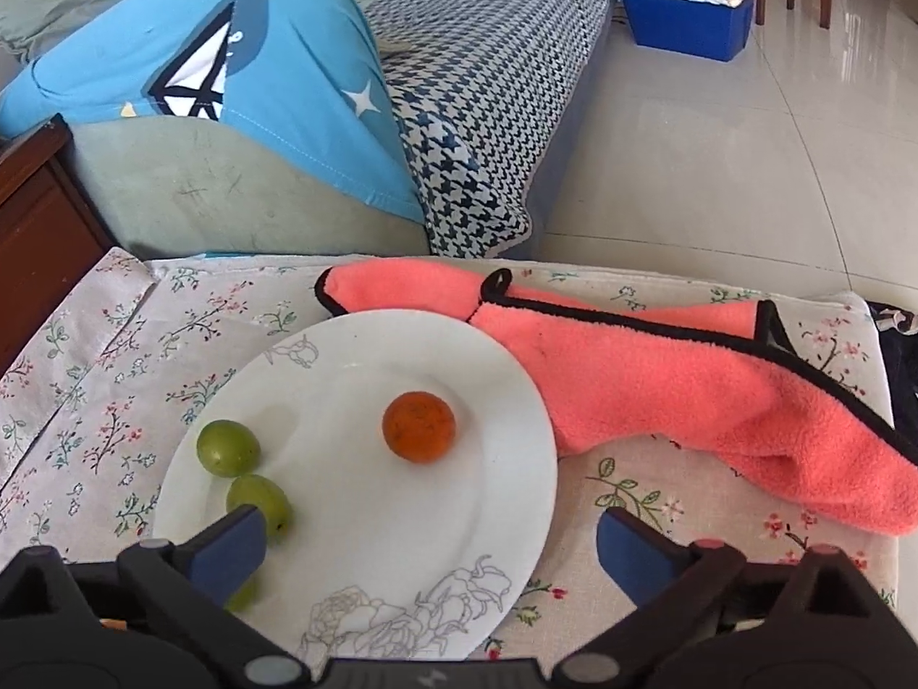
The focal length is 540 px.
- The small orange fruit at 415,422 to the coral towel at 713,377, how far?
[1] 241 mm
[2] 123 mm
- [2] 123 mm
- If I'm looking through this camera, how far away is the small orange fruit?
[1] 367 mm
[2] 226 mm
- [2] 226 mm
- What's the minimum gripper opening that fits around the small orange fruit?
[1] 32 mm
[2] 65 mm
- [1] 32 mm
